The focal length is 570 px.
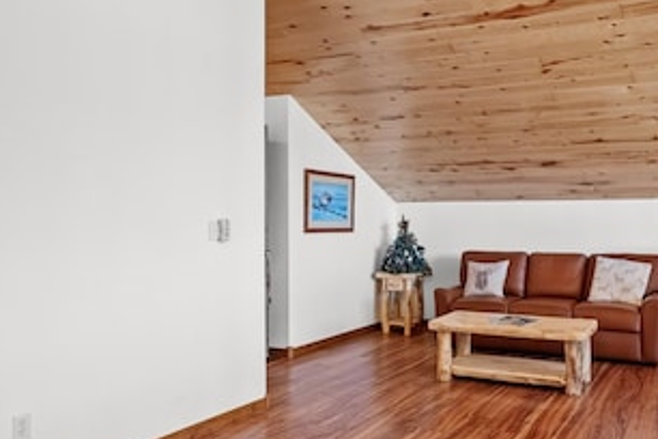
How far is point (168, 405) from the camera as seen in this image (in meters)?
3.16

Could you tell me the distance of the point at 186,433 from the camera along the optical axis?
3.20 meters

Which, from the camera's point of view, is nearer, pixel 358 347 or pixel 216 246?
pixel 216 246

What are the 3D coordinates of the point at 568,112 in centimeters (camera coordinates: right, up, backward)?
(178, 79, -395)

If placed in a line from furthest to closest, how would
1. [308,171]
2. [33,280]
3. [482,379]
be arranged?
[308,171], [482,379], [33,280]

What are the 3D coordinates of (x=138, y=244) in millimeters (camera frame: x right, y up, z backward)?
(-851, -124, -3062)

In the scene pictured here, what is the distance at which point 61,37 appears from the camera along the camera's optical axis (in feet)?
9.24

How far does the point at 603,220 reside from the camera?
198 inches

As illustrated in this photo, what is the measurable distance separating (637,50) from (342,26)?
6.32ft

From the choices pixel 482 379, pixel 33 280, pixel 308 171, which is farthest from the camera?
pixel 308 171

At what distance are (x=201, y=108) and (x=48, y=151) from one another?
82 centimetres

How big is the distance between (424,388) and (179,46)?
251cm

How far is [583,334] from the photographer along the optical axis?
340 cm

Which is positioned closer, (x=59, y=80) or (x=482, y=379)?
(x=59, y=80)

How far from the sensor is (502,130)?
4418 millimetres

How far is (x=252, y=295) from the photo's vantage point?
362 cm

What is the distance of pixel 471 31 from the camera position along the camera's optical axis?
11.6 ft

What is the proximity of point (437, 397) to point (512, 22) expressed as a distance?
240 centimetres

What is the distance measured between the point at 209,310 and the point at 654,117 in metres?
3.18

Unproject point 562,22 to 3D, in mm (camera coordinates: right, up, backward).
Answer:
(1410, 1192, -3233)

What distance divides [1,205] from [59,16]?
840 mm

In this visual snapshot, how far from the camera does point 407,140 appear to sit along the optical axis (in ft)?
16.5
